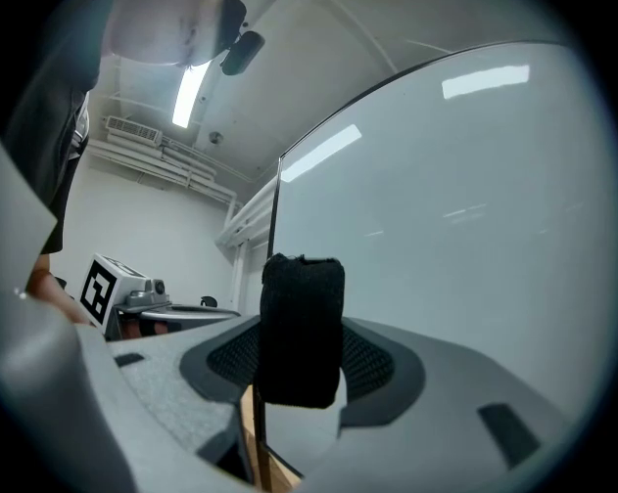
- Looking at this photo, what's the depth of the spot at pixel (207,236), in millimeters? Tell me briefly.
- I'd estimate 2277 mm.
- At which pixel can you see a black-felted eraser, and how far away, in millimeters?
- (302,331), 88 mm
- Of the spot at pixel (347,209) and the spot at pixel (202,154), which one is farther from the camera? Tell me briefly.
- The spot at pixel (202,154) is the farther one.
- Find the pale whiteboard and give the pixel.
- (438,212)
